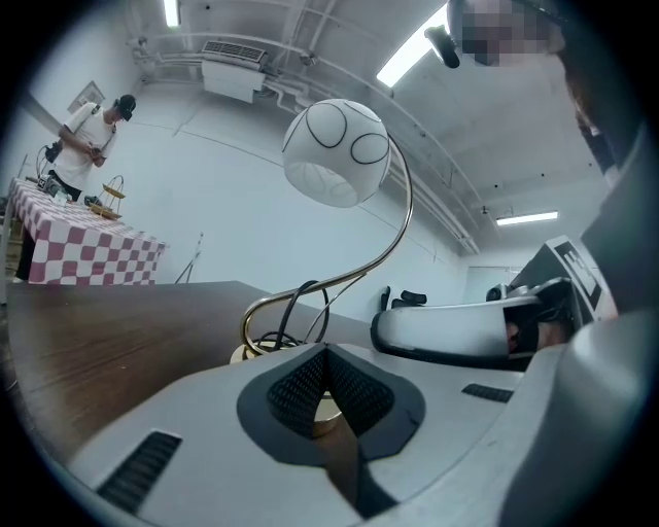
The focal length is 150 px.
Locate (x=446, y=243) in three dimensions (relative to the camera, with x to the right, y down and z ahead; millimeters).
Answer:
(2786, -450, 3158)

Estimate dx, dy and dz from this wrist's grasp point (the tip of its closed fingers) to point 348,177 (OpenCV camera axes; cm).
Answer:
(1.1, -13.4, 2.6)

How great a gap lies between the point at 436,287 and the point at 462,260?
4.695ft

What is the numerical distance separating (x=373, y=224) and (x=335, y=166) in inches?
92.58

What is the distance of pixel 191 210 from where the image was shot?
1.415 meters

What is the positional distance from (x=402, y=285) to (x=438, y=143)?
2.223 m

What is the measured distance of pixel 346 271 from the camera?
2.152 meters

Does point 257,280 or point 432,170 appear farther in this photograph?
point 432,170

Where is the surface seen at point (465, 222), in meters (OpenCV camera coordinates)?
(3.588, -1.038, 3.224)

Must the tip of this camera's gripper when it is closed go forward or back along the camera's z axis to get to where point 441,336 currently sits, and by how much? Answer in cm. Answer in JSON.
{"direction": "back", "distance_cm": 3.3}

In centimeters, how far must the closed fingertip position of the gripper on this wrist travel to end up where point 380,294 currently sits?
245.4

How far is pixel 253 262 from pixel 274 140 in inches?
66.69

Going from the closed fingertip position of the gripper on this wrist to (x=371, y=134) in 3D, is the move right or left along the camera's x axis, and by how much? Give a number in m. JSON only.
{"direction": "right", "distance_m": 0.031}

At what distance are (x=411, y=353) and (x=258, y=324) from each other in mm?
346

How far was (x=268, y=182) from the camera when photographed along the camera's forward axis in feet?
5.745

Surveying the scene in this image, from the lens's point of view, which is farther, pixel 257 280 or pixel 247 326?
pixel 257 280

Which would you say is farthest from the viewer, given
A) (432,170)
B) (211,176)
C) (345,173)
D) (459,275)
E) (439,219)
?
(459,275)

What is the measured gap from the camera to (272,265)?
5.886ft

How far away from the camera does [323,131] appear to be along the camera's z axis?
0.112 m

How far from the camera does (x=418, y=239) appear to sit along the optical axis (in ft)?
8.968

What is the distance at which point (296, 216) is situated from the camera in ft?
6.199

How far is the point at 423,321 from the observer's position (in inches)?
3.10

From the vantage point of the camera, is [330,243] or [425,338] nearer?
[425,338]

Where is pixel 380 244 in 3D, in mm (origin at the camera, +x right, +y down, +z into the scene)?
(816, -284, 2372)

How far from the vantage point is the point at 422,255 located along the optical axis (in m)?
2.775

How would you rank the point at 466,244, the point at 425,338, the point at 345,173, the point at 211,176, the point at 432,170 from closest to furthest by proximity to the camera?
the point at 425,338
the point at 345,173
the point at 211,176
the point at 432,170
the point at 466,244

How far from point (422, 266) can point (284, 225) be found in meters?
2.609
